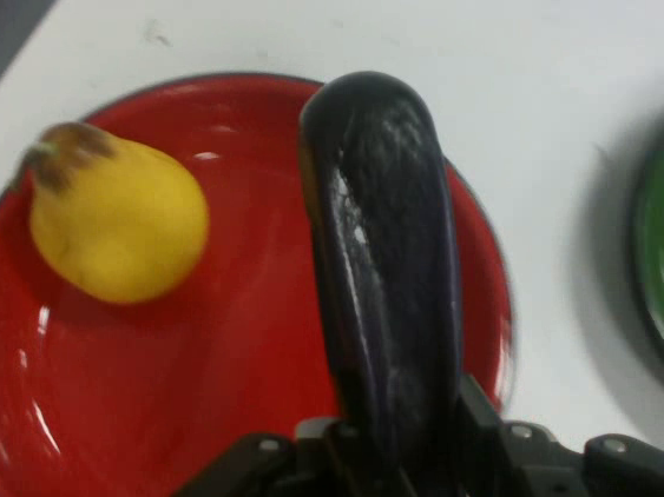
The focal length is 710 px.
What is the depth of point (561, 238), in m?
0.36
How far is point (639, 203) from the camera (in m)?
0.34
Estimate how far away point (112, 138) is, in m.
0.30
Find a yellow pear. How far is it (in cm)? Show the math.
Location: (119, 218)
Edges: (33, 190), (202, 252)
Apparent size = √((202 − 33)² + (252 − 190)²) = 180 px
Actual size ≈ 7.9 cm
Depth = focal length × actual size ÷ apparent size = 710 × 7.9 ÷ 180 = 31.2 cm
